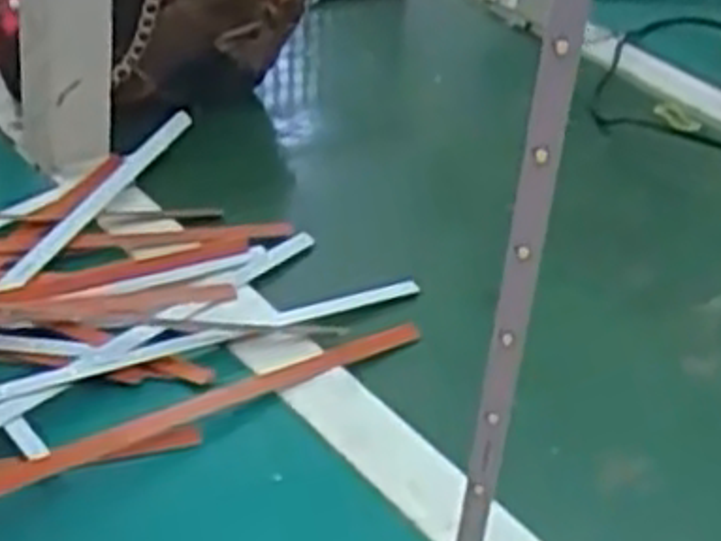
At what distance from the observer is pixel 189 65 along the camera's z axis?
0.761 m

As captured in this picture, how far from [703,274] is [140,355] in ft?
1.067

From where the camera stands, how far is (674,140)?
2.679ft

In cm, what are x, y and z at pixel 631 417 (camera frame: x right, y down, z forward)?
(13.4, 7.2, 61.6)

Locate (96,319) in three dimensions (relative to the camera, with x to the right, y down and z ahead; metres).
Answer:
(-0.128, 0.024, 0.594)

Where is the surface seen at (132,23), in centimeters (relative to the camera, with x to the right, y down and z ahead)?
(-13.4, -14.5, 71.9)

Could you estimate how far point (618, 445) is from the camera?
603 mm

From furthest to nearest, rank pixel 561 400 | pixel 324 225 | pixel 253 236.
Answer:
pixel 324 225
pixel 253 236
pixel 561 400

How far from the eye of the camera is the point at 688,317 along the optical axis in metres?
0.677

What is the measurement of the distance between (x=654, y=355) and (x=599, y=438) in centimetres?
7.2

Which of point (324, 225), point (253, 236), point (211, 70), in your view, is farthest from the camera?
point (324, 225)

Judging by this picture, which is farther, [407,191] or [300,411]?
[407,191]

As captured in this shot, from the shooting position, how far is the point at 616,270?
0.688 meters

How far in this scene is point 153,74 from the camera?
0.753 metres

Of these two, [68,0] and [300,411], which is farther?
[68,0]

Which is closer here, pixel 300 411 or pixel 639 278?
pixel 300 411

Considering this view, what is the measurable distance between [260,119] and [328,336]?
0.242 meters

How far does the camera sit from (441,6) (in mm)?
1016

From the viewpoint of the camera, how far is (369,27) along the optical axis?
1.009m

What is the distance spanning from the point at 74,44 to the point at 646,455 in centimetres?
38.9

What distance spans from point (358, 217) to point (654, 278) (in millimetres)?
332

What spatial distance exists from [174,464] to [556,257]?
0.822ft

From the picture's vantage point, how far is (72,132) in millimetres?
720
